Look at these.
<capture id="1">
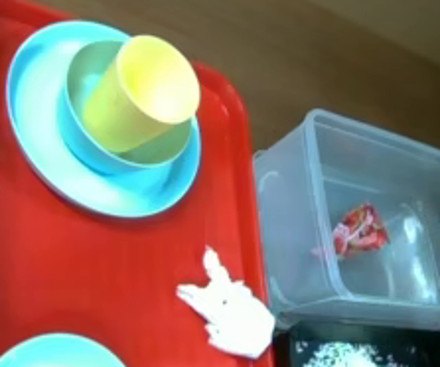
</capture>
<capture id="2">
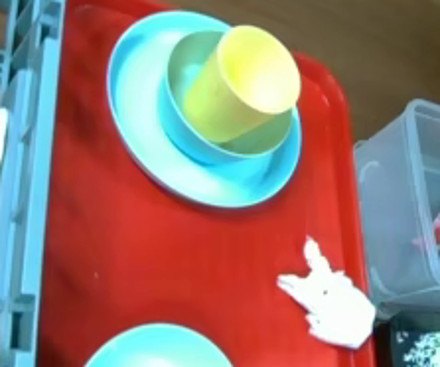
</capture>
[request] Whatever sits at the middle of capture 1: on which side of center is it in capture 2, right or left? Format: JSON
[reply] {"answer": "right"}
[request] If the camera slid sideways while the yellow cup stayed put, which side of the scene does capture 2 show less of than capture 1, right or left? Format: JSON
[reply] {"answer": "right"}
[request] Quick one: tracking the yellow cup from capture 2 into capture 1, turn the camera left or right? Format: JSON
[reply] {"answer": "left"}
